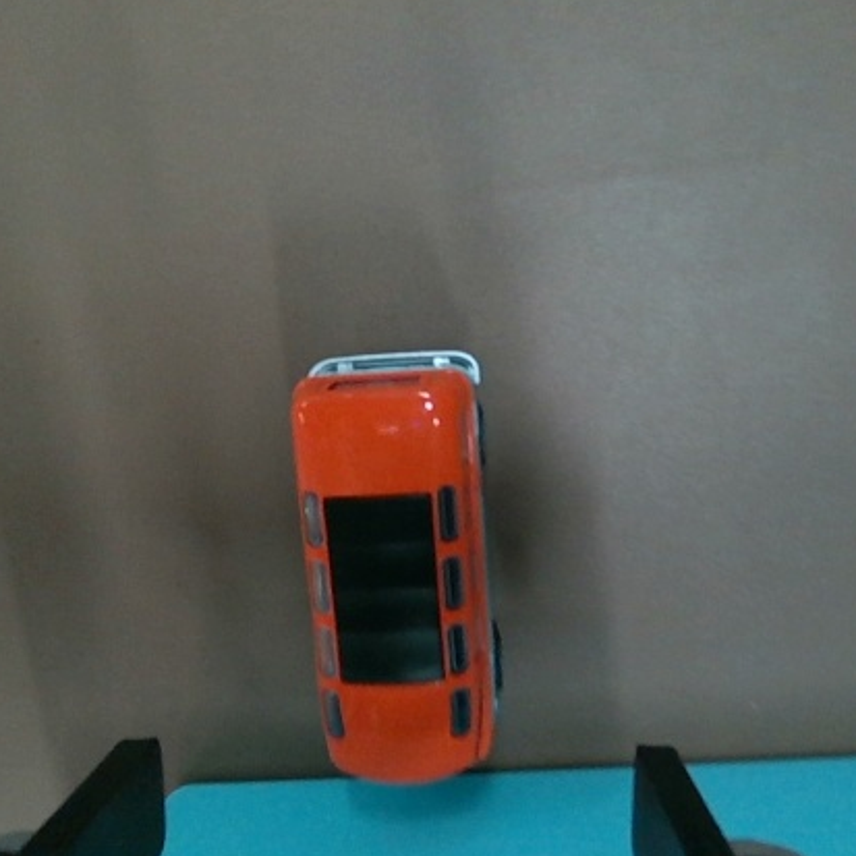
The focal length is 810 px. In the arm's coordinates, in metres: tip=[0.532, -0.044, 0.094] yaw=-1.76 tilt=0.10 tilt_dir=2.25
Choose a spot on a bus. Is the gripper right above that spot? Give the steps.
Bus: pixel (392, 593)
Where the gripper would land: (424, 684)
Offset right in the picture ≈ -0.007 m
Offset up in the picture ≈ 0.024 m
Picture right, in the arm's axes = (cos(yaw), sin(yaw)) = (cos(-1.76), sin(-1.76)) = (-0.188, -0.982)
Picture up, in the arm's axes = (-sin(yaw), cos(yaw)) = (0.982, -0.188)
Move = offset right · picture right + offset up · picture up = -0.007 · (-0.188, -0.982) + 0.024 · (0.982, -0.188) = (0.025, 0.002) m
Goal = tip + move = (0.532, -0.044) + (0.025, 0.002) = (0.557, -0.042) m
Length of the move = √(0.025² + 0.002²) = 0.025 m
Lined up (within 0.02 m)? 0.025 ≥ 0.02, so no
